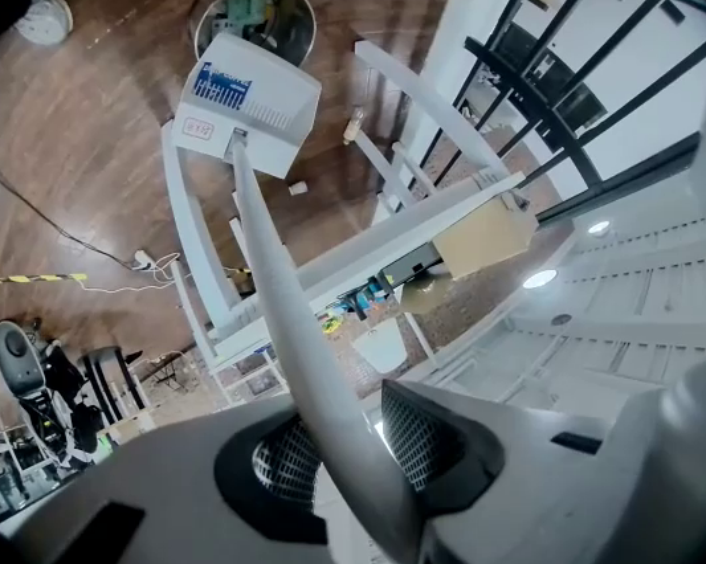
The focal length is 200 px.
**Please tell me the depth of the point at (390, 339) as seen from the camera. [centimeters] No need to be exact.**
approximately 81cm

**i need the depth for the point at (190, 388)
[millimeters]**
approximately 3413mm

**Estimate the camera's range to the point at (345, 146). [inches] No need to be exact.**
approximately 40in

